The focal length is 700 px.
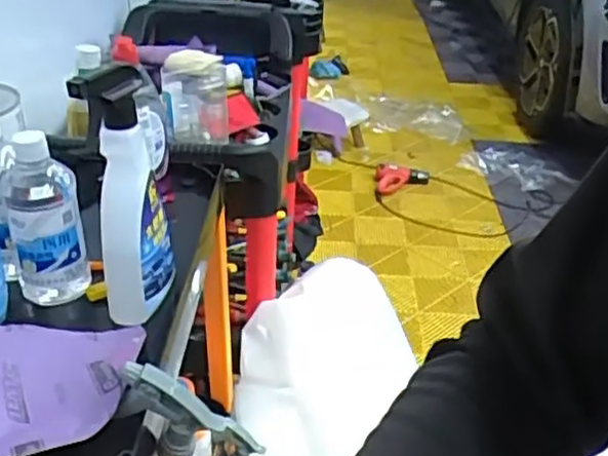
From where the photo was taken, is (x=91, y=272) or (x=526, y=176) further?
(x=526, y=176)

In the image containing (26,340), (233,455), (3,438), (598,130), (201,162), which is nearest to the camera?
(3,438)

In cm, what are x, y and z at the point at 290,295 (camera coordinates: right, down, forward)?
(-2.4, 12.3, 130.4)

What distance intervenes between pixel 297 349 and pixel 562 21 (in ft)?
6.51

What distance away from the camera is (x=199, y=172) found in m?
0.95

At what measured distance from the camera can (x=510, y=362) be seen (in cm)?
33.3

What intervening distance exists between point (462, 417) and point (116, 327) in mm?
457

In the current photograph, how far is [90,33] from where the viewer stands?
1912mm

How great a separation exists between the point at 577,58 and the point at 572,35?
0.09 m

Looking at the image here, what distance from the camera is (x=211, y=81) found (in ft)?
4.12

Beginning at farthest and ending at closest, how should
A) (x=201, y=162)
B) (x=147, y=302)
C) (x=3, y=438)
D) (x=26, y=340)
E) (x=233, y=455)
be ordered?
1. (x=233, y=455)
2. (x=201, y=162)
3. (x=147, y=302)
4. (x=26, y=340)
5. (x=3, y=438)

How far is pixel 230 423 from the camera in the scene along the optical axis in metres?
1.10

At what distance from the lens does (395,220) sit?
271.4cm

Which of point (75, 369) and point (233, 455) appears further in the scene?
point (233, 455)

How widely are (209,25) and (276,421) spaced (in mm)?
776

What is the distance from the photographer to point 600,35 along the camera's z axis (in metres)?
2.39

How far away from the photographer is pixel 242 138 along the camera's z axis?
1.33 metres

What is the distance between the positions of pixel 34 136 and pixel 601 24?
7.379 feet

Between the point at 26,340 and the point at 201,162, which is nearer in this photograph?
the point at 26,340

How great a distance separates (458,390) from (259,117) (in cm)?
106.5

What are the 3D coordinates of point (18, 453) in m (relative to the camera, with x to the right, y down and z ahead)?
(-0.215, 0.170, 0.548)

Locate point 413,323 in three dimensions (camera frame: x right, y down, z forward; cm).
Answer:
(35.7, 30.8, 229.0)

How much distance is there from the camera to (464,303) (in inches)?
94.36
